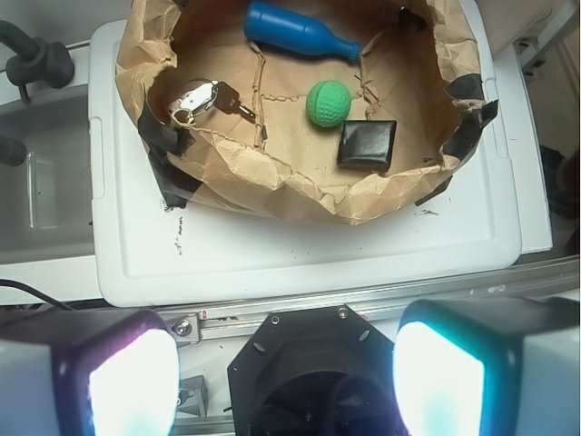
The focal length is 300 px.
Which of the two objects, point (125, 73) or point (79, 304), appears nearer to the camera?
point (125, 73)

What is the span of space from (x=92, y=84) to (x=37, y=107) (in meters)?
0.081

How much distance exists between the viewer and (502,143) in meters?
0.291

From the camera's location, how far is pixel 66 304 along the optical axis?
30.5 centimetres

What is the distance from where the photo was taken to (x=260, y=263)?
0.290 meters

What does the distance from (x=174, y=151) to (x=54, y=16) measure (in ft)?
0.894

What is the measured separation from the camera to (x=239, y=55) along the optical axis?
298 mm

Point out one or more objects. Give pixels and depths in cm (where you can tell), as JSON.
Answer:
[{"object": "black hexagonal metal plate", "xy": [313, 368]}, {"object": "crumpled brown paper basin", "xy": [272, 177], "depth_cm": 16.9}]

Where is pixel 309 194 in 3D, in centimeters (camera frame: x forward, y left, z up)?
(16.2, -1.8, 1.5)

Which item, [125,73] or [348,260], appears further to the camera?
[348,260]

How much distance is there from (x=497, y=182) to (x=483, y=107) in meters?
0.162

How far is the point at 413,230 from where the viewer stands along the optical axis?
0.289 m

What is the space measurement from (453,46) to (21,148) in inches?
16.86

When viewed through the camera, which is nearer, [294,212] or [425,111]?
[294,212]

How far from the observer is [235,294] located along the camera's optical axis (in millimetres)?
288

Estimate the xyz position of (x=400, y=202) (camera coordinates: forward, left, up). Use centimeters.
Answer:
(17.8, -7.4, 1.2)

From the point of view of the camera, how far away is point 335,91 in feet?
0.851

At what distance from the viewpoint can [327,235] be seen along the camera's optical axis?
0.290 m
